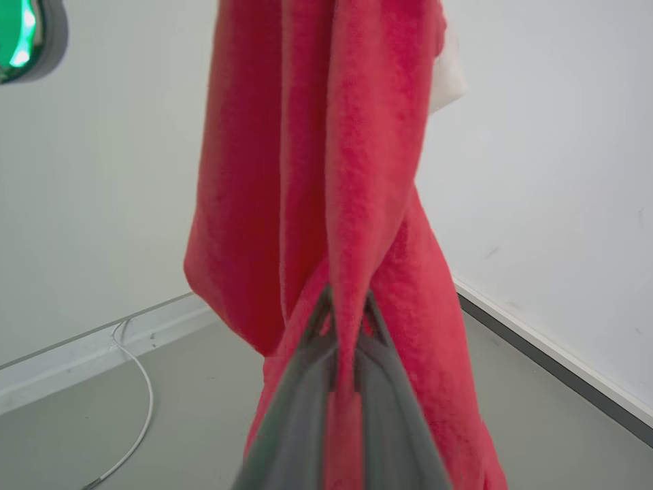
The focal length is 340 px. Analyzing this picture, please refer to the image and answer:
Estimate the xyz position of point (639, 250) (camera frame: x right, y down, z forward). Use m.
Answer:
(0.491, 0.006, 0.470)

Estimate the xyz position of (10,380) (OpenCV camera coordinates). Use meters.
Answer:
(-0.536, 0.229, 0.553)

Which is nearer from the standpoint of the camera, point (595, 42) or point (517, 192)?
point (595, 42)

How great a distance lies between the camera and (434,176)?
0.838 metres

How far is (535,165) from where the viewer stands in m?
0.590

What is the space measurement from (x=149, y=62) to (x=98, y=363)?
520 millimetres

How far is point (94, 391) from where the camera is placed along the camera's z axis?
57.3 cm

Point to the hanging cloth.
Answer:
[324,170]

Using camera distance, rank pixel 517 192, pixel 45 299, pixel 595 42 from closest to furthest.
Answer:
pixel 595 42
pixel 45 299
pixel 517 192

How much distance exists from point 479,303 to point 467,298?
32mm

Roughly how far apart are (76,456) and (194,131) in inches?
20.36

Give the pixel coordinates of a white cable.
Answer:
(152,399)

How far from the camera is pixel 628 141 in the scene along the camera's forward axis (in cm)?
44.8

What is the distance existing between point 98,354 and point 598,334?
0.940 metres

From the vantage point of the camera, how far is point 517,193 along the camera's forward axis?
0.639 meters

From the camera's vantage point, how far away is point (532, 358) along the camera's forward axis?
649 millimetres

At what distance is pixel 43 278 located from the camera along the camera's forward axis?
526 mm

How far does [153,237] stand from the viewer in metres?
0.577
